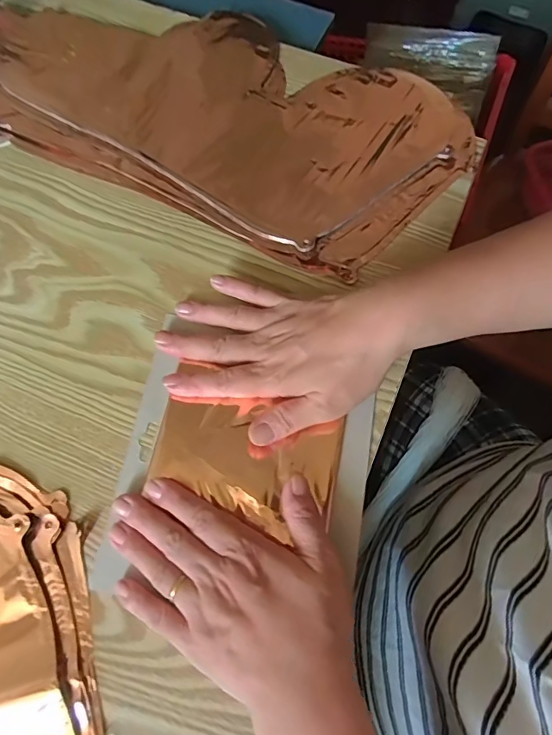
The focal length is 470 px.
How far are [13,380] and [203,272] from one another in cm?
16.2

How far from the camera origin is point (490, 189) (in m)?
0.884

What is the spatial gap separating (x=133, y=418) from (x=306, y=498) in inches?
5.35

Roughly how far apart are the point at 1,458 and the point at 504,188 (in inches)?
36.56

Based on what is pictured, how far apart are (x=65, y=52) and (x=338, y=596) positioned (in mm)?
516

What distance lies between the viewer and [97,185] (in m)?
0.408

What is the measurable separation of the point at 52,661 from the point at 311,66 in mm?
522

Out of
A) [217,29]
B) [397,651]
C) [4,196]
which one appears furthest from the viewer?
[217,29]

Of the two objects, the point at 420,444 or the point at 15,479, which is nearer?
the point at 15,479

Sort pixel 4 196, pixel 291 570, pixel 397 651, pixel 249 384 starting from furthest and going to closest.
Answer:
pixel 4 196, pixel 397 651, pixel 249 384, pixel 291 570

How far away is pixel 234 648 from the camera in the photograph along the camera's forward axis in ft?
0.855

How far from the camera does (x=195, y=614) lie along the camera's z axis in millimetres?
275

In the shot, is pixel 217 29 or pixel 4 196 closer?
pixel 4 196

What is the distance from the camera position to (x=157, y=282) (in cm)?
37.5

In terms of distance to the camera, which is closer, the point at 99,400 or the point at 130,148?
the point at 99,400

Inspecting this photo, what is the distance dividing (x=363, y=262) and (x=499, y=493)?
0.214 metres

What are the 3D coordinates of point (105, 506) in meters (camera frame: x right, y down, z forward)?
(-0.113, 0.093, 0.321)

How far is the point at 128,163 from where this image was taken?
41.0cm

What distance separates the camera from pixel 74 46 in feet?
1.455

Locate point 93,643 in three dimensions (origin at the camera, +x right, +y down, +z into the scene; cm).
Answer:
(-11.1, 16.8, 29.5)

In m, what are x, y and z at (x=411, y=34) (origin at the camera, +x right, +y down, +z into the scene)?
(0.231, -0.567, 0.775)

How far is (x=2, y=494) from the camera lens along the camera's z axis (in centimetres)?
32.1

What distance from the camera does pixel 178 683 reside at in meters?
0.287
